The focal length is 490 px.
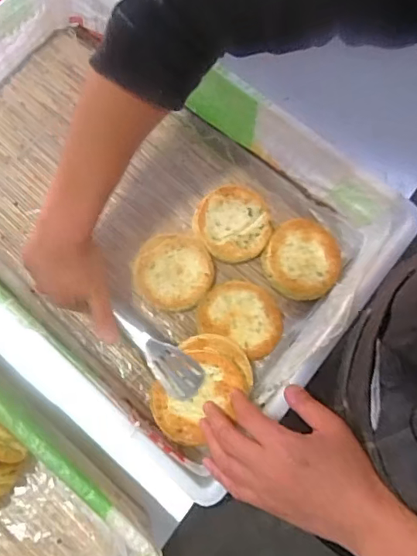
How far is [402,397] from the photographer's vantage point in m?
0.47

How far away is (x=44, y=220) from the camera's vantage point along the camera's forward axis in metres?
0.46

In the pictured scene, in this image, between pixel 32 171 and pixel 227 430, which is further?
pixel 32 171

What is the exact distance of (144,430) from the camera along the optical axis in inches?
20.85

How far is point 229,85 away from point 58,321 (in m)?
0.37

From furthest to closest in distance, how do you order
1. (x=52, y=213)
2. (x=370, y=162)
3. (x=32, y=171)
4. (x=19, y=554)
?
(x=370, y=162) → (x=32, y=171) → (x=19, y=554) → (x=52, y=213)

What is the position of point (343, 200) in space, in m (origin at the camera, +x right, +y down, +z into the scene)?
(0.162, -0.105, 0.654)

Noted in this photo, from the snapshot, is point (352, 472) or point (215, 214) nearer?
point (352, 472)

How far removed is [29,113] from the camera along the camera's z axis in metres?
0.67

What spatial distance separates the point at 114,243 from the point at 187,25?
361 millimetres

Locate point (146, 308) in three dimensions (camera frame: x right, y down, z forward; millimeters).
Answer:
(-89, 35, 653)

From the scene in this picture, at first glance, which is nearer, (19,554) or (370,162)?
(19,554)

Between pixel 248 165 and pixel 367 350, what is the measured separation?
12.43 inches

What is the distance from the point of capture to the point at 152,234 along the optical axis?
0.66 meters

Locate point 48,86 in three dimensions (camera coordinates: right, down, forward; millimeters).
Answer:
(-246, -296, 682)

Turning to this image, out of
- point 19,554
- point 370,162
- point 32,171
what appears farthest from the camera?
point 370,162

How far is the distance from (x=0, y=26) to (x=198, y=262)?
0.41 m

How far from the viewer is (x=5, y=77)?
67.1 centimetres

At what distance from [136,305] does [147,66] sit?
35.7cm

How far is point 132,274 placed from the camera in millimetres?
624

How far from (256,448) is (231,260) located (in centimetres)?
24.8

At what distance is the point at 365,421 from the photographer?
1.618 ft

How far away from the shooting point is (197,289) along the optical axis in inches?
24.93
